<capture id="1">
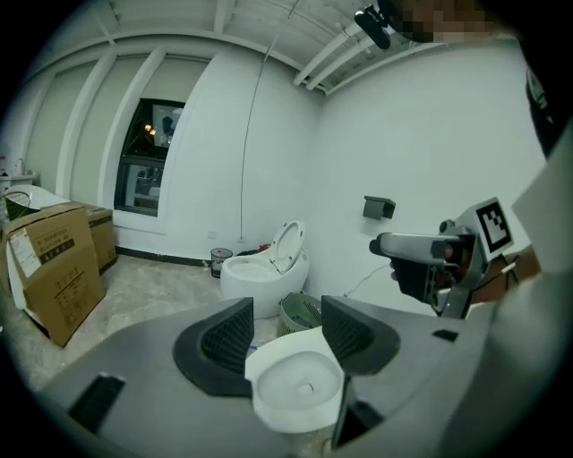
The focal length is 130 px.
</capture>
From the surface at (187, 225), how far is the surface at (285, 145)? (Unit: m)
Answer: ~1.43 meters
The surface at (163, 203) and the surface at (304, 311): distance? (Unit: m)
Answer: ~1.69 meters
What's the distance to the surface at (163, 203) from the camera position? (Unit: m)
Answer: ~1.08 meters
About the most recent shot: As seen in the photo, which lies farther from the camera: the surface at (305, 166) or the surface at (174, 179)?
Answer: the surface at (305, 166)
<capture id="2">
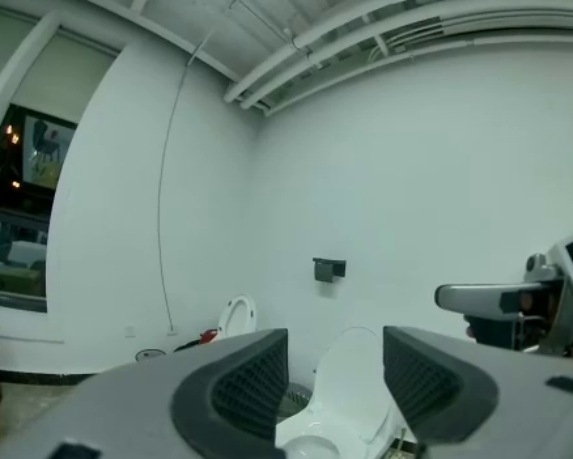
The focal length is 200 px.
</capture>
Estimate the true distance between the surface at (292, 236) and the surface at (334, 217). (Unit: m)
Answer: ~0.38 meters
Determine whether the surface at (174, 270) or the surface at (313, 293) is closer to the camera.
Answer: the surface at (313, 293)
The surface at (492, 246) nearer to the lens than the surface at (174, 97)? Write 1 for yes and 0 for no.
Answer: 1
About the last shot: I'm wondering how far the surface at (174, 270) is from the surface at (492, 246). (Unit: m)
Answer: ~2.07 meters
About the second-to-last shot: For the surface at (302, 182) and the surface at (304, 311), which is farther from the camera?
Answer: the surface at (302, 182)
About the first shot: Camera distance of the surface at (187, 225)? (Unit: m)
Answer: ~1.25 meters
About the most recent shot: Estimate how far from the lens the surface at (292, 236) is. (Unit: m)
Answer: ~1.47 meters
